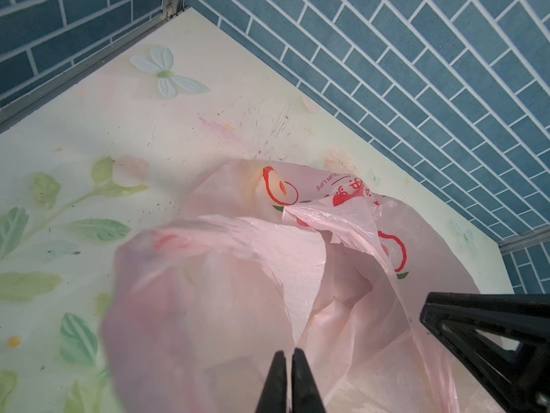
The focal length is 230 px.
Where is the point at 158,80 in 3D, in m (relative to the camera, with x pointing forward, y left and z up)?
(0.402, 0.186, 0.189)

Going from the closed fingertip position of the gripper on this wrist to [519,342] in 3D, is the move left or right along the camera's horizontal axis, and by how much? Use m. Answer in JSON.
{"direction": "right", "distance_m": 0.123}

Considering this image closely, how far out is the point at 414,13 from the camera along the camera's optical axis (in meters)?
0.465

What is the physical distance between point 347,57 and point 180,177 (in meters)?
0.464

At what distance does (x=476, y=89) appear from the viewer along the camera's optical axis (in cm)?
51.7

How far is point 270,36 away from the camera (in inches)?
22.36

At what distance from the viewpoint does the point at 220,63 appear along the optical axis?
1.638 feet

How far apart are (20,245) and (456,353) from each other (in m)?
0.377

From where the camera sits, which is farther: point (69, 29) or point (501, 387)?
point (69, 29)

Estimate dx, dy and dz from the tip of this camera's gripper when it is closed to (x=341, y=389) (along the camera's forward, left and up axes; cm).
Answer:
(18.7, -8.2, -16.2)

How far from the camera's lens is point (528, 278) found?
2.233ft

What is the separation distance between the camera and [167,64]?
0.429 meters

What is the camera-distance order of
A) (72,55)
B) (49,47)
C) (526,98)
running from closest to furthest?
(49,47) < (72,55) < (526,98)

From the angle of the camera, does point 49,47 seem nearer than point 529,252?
Yes

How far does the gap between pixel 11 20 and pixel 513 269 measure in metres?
1.261

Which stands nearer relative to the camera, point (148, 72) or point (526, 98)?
point (148, 72)

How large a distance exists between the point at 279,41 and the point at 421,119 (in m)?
0.398

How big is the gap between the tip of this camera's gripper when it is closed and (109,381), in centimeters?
21.1

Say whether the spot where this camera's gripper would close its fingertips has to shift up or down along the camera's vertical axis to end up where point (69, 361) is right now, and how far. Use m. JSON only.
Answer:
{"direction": "down", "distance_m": 0.068}

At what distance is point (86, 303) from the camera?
22.6 cm

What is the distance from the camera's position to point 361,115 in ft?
2.063

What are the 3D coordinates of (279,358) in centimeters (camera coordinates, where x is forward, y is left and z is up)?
(8.3, -0.2, -5.3)

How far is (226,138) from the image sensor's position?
0.408 m

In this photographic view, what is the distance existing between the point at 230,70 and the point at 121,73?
20.1cm

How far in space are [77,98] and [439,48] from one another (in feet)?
2.115

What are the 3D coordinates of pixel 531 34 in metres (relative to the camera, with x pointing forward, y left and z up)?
(0.435, -0.483, 0.301)

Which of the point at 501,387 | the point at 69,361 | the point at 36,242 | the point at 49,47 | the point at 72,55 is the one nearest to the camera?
the point at 501,387
